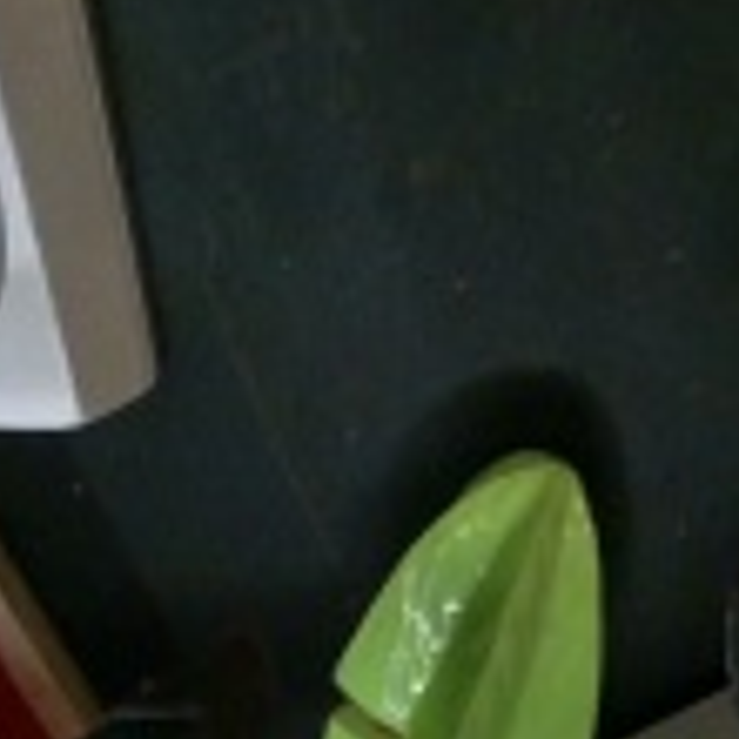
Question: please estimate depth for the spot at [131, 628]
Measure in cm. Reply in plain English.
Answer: The depth of the spot at [131, 628] is 23.8 centimetres.

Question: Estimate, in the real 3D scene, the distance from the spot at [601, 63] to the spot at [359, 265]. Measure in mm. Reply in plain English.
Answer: As the crow flies, the spot at [601, 63] to the spot at [359, 265] is 50 millimetres.

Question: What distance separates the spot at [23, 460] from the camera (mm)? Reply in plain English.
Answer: Relative to the camera, the spot at [23, 460] sits at a depth of 224 millimetres.

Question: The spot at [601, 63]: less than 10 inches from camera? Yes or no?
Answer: Yes.

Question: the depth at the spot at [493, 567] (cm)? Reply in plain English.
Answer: The camera sees the spot at [493, 567] at a depth of 19.0 centimetres.

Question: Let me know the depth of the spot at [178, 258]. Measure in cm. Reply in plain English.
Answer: From the lens, the spot at [178, 258] is about 19.9 centimetres away.

